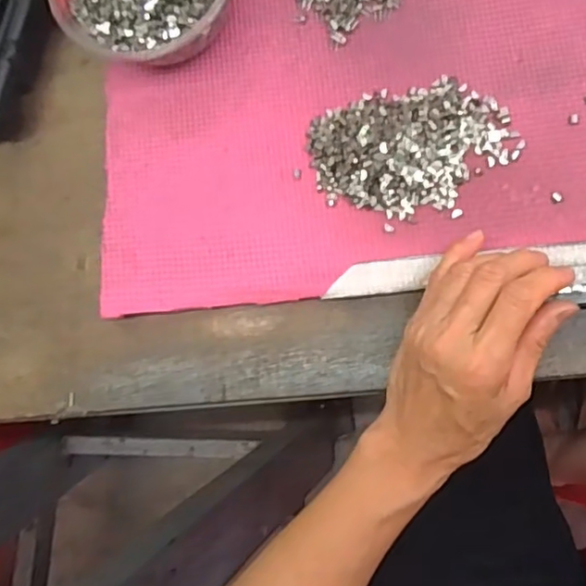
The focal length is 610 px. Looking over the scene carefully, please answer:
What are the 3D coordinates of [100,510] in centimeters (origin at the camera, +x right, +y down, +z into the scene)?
(-31.5, 37.3, 116.7)

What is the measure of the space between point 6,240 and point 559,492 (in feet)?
2.627

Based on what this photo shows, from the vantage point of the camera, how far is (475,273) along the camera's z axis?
1.028 ft

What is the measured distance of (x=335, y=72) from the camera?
39.9cm

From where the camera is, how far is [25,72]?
1.482 ft

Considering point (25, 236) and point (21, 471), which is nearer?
point (25, 236)

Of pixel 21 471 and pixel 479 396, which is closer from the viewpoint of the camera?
pixel 479 396

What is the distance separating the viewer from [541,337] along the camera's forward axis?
0.316m

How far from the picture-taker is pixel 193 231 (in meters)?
0.407

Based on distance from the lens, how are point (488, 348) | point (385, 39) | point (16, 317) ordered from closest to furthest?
point (488, 348) < point (385, 39) < point (16, 317)

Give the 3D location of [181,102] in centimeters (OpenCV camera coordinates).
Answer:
(-7.0, -12.8, 42.4)

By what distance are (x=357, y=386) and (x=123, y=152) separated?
0.218 metres

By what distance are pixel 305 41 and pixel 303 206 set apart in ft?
0.377

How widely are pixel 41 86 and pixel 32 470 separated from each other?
64.2 cm

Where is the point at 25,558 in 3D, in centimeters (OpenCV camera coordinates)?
(-37.2, 38.4, 100.8)

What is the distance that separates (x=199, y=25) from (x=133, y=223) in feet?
0.432

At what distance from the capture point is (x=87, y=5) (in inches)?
15.95

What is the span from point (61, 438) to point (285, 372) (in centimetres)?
71.8

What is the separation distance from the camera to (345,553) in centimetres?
33.9

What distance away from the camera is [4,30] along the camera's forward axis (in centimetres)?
43.9

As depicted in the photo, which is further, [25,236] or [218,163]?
[25,236]

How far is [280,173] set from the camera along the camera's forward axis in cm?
39.8

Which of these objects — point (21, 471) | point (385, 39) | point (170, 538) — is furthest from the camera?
point (21, 471)
